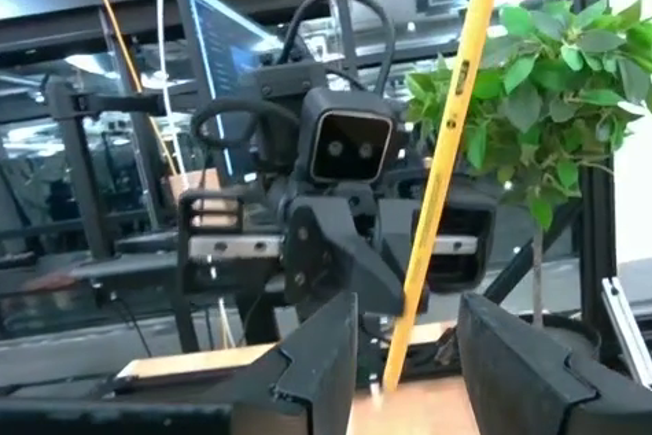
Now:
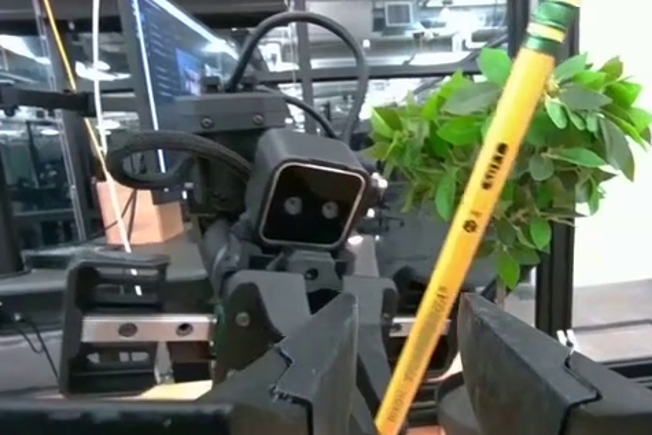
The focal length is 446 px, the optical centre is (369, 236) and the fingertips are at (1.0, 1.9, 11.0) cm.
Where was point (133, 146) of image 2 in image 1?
[211, 110]
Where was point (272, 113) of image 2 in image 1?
[317, 78]
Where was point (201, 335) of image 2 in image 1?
[273, 251]
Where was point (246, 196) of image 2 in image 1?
[298, 146]
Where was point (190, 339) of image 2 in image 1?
[265, 255]
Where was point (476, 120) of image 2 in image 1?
[500, 73]
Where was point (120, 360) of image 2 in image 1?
[214, 275]
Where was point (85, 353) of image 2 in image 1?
[191, 269]
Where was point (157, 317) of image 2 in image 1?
[240, 238]
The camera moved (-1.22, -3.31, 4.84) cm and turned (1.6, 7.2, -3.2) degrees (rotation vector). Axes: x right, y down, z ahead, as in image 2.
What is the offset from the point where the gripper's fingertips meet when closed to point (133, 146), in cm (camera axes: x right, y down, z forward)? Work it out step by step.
In image 1: (211, 110)
Lens distortion: small
Corrected for the turn = (211, 110) rotated by (-1.6, -7.2, 3.2) degrees = (154, 106)
Shift in y = 106 - 146 = -40 px
Pixels from centre = 106 - 236 = -130 px
Depth = (focal length * move down - pixels from centre * move ahead) / shift = (446 * (-3.31) - (-130) * 4.84) / (-40) = (-1476.26 - (-629.2)) / (-40) = -847.06 / (-40) = 21.2 cm
Right of the camera = (x - centre x) * depth / focal length = (133 - 369) * 21.2 / 446 = -11.2 cm
Down from the camera = (y - centre y) * depth / focal length = (146 - 236) * 21.2 / 446 = -4.3 cm
From the fingertips = (right, down, depth) - fingertips = (-11.2, -4.3, 21.2) - (1.0, 1.9, 11.0) = (-12.2, -6.2, 10.2) cm
Between the fingers? no
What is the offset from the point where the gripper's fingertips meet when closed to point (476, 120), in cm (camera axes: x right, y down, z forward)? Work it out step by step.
In image 1: (500, 73)
Lens distortion: small
Corrected for the turn = (500, 73) rotated by (-1.6, -7.2, 3.2) degrees = (448, 97)
Shift in x = 448 - 476 = -28 px
Pixels from centre = 448 - 369 = 79 px
Depth = (focal length * move right - pixels from centre * move ahead) / shift = (446 * (-1.22) - 79 * 4.84) / (-28) = (-544.12 - 382.36) / (-28) = -926.48 / (-28) = 33.1 cm
Right of the camera = (x - centre x) * depth / focal length = (476 - 369) * 33.1 / 446 = 7.9 cm
Down from the camera = (y - centre y) * depth / focal length = (120 - 236) * 33.1 / 446 = -8.6 cm
From the fingertips = (right, down, depth) - fingertips = (7.9, -8.6, 33.1) - (1.0, 1.9, 11.0) = (6.9, -10.5, 22.1) cm
Between the fingers? no
